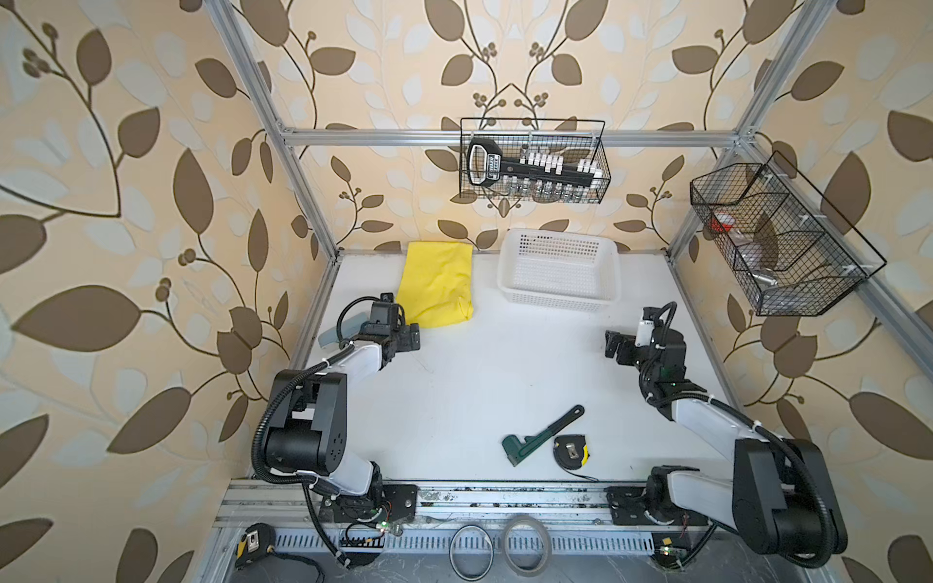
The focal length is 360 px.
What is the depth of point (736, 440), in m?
0.48
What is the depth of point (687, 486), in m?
0.60
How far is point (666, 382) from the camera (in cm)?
69.1
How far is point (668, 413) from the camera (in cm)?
64.5
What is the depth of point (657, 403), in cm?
66.2
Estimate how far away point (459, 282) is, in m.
1.12
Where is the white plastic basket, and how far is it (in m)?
(548, 268), 1.187 m
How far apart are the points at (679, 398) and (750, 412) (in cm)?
48.7
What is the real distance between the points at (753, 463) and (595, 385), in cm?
50.9
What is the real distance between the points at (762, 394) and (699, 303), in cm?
34.4
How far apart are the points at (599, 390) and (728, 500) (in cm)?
44.1
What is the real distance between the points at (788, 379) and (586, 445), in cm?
48.2
